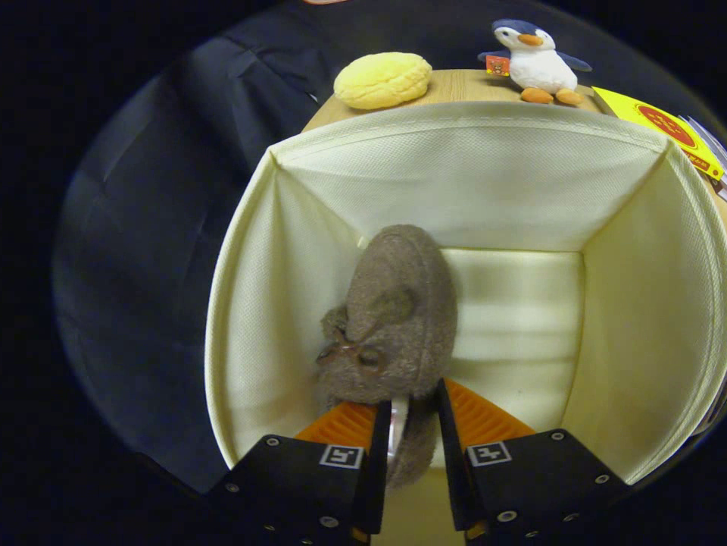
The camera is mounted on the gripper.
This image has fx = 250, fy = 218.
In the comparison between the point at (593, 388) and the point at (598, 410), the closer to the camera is the point at (598, 410).
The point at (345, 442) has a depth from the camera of 2.9 inches.
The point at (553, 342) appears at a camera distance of 6.4 inches.
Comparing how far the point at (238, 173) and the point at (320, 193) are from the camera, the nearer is the point at (320, 193).
